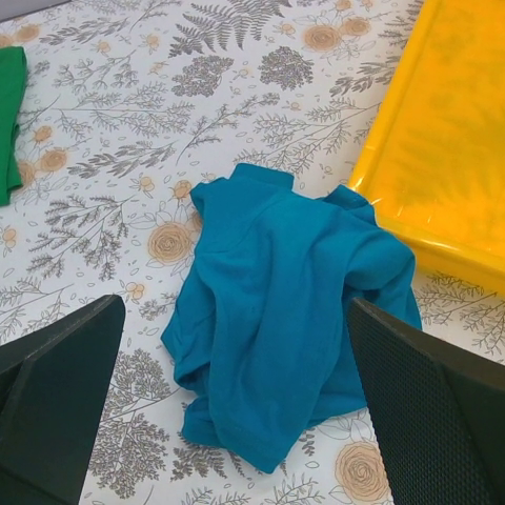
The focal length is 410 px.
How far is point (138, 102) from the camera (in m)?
0.439
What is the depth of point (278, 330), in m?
0.256
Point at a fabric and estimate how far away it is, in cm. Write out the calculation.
Pixel: (257, 337)
Edge pixels: (263, 471), (318, 200)
Apparent size = sqrt((318 - 263)^2 + (471 - 200)^2) = 277 px
Real size ≈ 18.4 cm
Distance = focal length * real size / apparent size = 410 * 18.4 / 277 = 27.2 cm
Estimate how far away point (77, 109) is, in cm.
44.3
